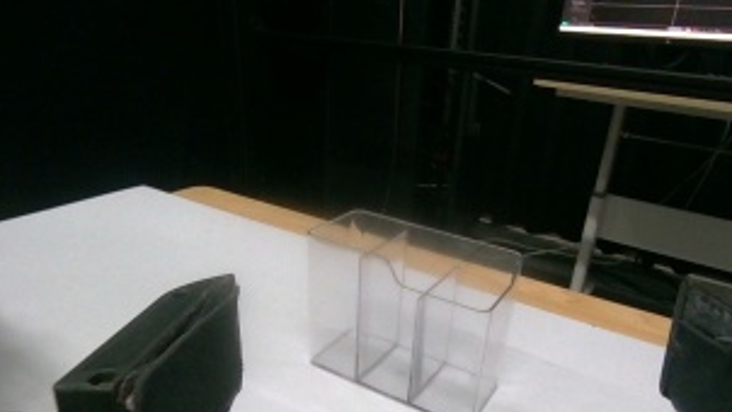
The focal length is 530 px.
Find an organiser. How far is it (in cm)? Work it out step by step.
Pixel: (393, 335)
Edges: (309, 290), (503, 342)
Span in pixels = √((503 - 309)² + (342 - 290)²) = 201 px
True span ≈ 13.2 cm
Depth = focal length × true span / span in pixels = 530 × 13.2 / 201 = 34.8 cm
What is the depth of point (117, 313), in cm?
42.3
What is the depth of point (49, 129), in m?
1.182
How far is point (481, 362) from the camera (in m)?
0.308
